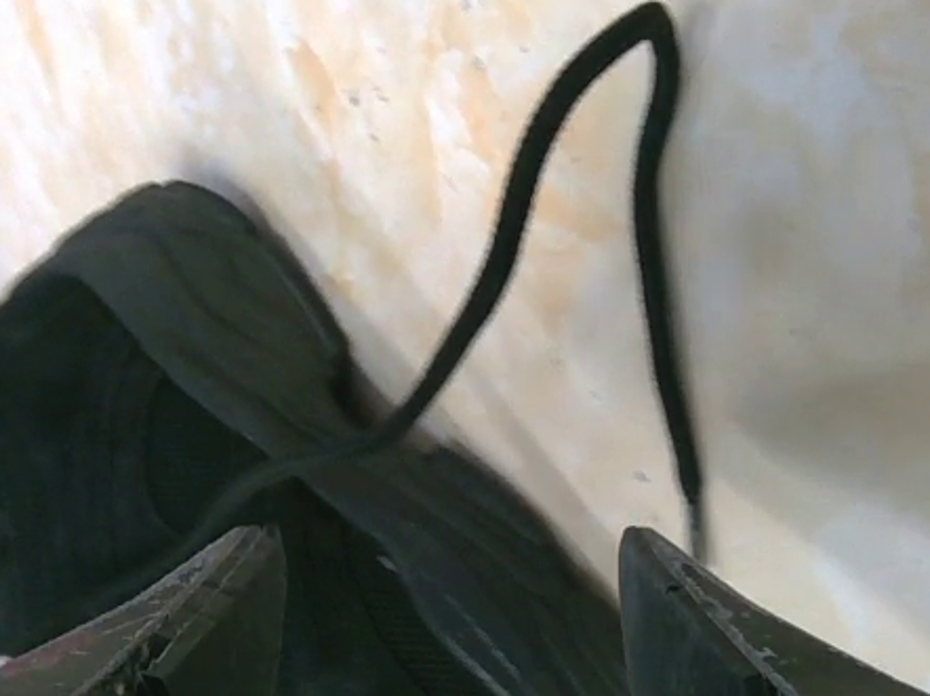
> How far sideways must you move the gripper to be aligned with the shoe at pixel x=150, y=371?
75mm left
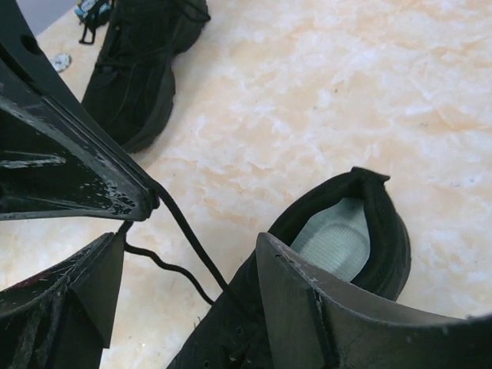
> How far sideways must you move the gripper to be aligned with the smooth pale insole?
93mm right
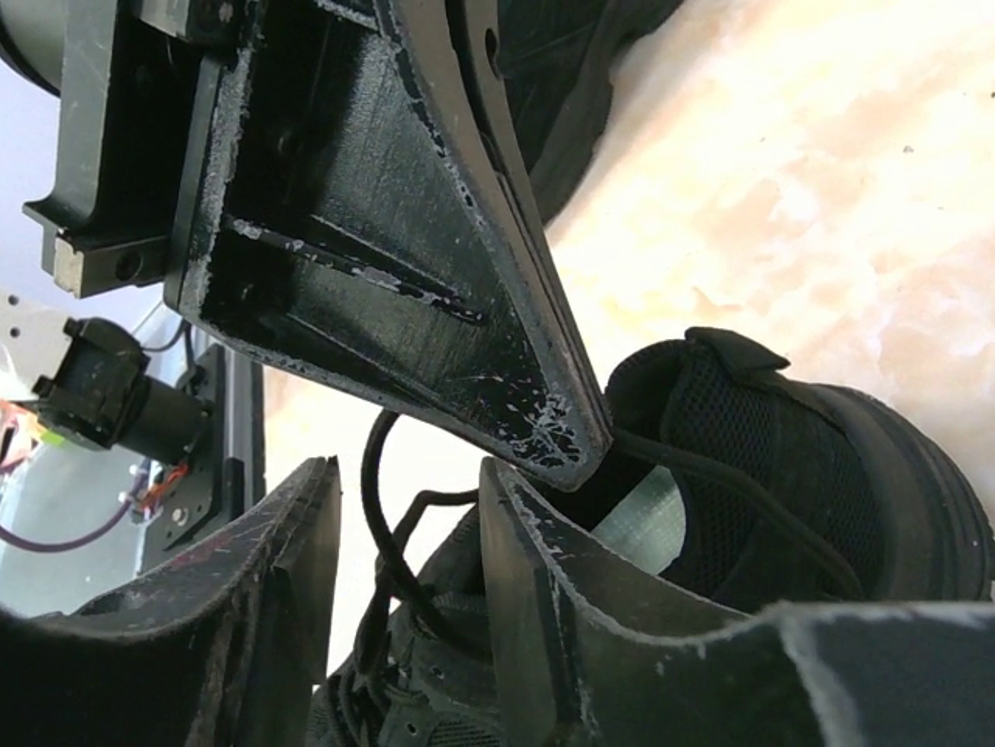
> How far sideways must you move the gripper to be aligned with the shoe at pixel x=566, y=38?
84mm right
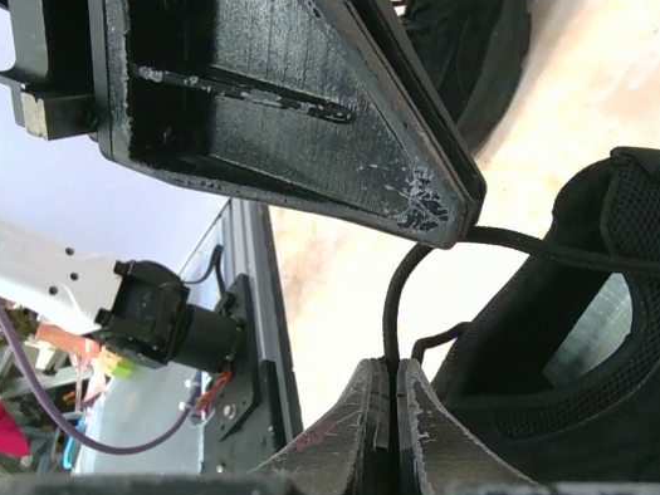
> How far sideways must you move the gripper to be aligned with the shoe at pixel x=464, y=24?
43mm right
